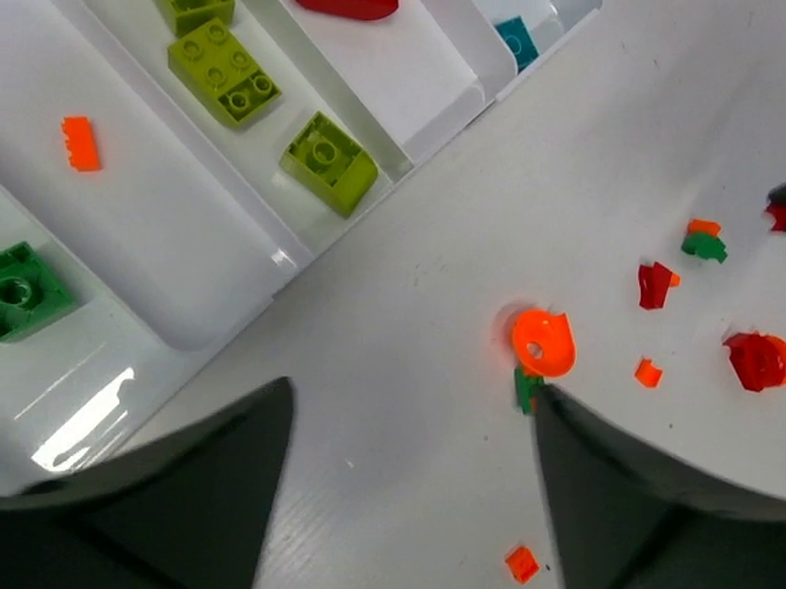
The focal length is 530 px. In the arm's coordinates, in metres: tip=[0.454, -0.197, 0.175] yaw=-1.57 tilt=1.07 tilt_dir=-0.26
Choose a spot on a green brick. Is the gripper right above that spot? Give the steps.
Green brick: pixel (209, 60)
Spot straight below the gripper: (304, 393)
Error right in the picture ≈ -0.060 m
Error up in the picture ≈ 0.166 m
Picture right, in the arm's axes = (cos(yaw), sin(yaw)) = (cos(-1.57), sin(-1.57)) = (0.001, -1.000)
Picture up, in the arm's axes = (-sin(yaw), cos(yaw)) = (1.000, 0.001)
Move = error right · picture right + error up · picture up = -0.060 · (0.001, -1.000) + 0.166 · (1.000, 0.001) = (0.166, 0.060) m
Goal = tip + move = (0.454, -0.197) + (0.166, 0.060) = (0.620, -0.137) m
Length of the move = √(0.166² + 0.060²) = 0.177 m
Lined up (within 0.02 m)? 0.177 ≥ 0.02, so no
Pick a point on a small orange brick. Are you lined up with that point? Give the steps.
Small orange brick: pixel (520, 559)
Spot straight below the gripper: (304, 393)
Error right in the picture ≈ 0.144 m
Error up in the picture ≈ -0.106 m
Picture right, in the arm's axes = (cos(yaw), sin(yaw)) = (cos(-1.57), sin(-1.57)) = (0.001, -1.000)
Picture up, in the arm's axes = (-sin(yaw), cos(yaw)) = (1.000, 0.001)
Move = error right · picture right + error up · picture up = 0.144 · (0.001, -1.000) + (-0.106) · (1.000, 0.001) = (-0.106, -0.144) m
Goal = tip + move = (0.454, -0.197) + (-0.106, -0.144) = (0.348, -0.341) m
Length of the move = √((-0.106)² + (-0.144)²) = 0.179 m
Lined up (within 0.02 m)? 0.179 ≥ 0.02, so no
